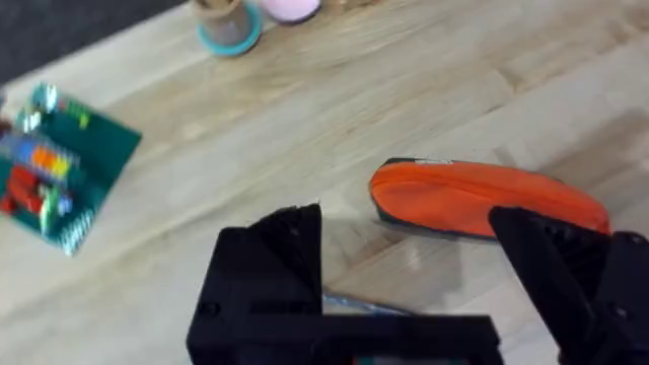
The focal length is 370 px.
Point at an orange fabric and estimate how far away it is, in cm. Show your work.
Position in the image: (438, 196)
Edges: (370, 185), (607, 215)
Apparent size = sqrt((607 - 370)^2 + (215 - 185)^2) = 239 px
Real size ≈ 22.5 cm
Depth = focal length * real size / apparent size = 370 * 22.5 / 239 = 34.8 cm
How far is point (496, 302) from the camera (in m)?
0.409
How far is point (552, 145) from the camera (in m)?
0.440
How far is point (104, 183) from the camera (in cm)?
45.3
